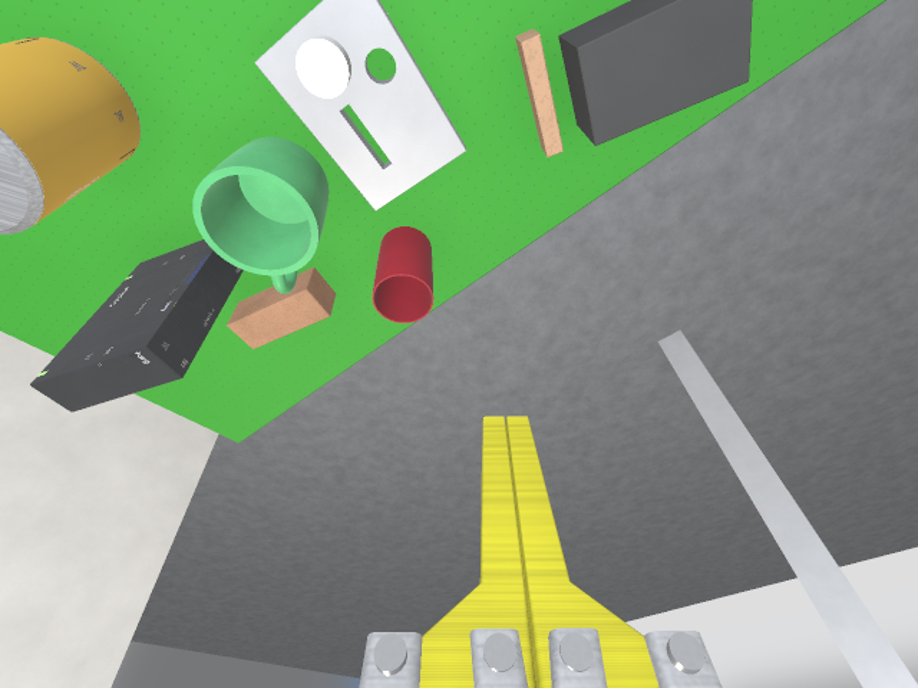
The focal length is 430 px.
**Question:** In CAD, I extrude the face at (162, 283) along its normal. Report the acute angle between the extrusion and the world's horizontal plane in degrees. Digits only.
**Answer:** 0

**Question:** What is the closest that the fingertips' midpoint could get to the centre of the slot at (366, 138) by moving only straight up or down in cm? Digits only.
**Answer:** 6

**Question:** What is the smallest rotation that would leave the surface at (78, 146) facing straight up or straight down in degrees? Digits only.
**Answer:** 90

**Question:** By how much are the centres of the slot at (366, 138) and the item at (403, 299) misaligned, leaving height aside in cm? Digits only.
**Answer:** 10

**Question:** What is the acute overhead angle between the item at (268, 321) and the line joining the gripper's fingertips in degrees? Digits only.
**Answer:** 24

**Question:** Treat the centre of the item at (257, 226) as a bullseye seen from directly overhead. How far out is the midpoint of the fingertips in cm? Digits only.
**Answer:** 14

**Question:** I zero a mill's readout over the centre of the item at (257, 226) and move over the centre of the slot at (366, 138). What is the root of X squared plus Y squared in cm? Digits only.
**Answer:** 8

